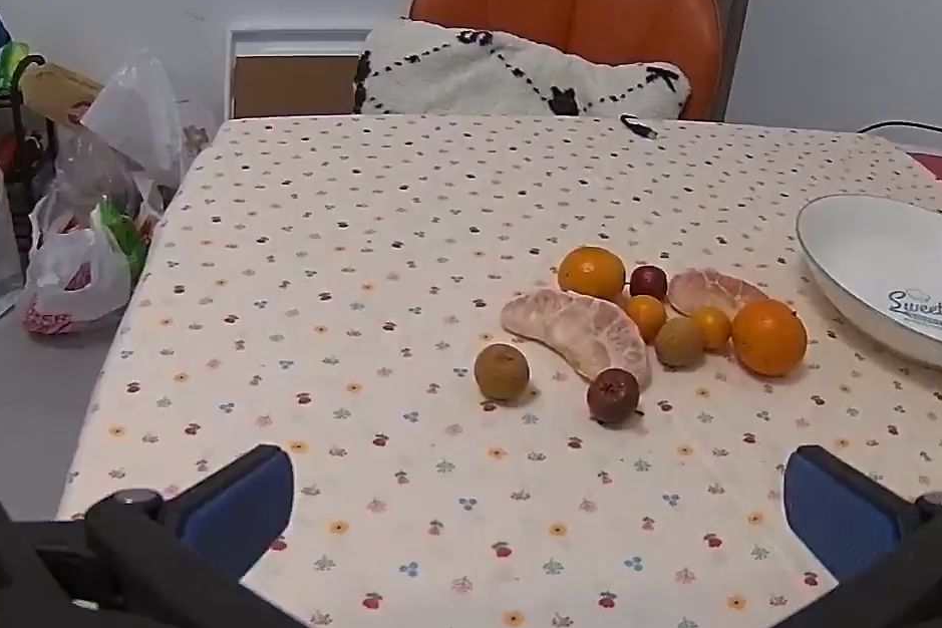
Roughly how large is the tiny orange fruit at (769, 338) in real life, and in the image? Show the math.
Physical size ≈ 4.2 cm
Endpoints: (762, 300), (777, 375)
Apparent size = sqrt((777 - 762)^2 + (375 - 300)^2) = 76 px
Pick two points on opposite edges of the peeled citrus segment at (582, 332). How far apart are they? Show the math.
Physical size ≈ 4.0 cm
Endpoints: (566, 360), (603, 299)
Apparent size = sqrt((603 - 566)^2 + (360 - 299)^2) = 71 px
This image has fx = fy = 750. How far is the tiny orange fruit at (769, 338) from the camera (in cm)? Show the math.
Distance from the camera = focal length * physical size / apparent size = 750 * 4.2 / 76 = 41.4 cm
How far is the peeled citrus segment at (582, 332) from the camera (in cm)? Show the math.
Distance from the camera = focal length * physical size / apparent size = 750 * 4.0 / 71 = 42.3 cm
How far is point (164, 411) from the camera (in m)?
0.318
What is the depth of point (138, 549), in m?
0.076
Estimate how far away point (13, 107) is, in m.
1.415
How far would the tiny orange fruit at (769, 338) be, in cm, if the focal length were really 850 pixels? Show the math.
Distance from the camera = focal length * physical size / apparent size = 850 * 4.2 / 76 = 47.0 cm
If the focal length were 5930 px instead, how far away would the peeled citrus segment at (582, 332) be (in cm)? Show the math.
Distance from the camera = focal length * physical size / apparent size = 5930 * 4.0 / 71 = 334.1 cm
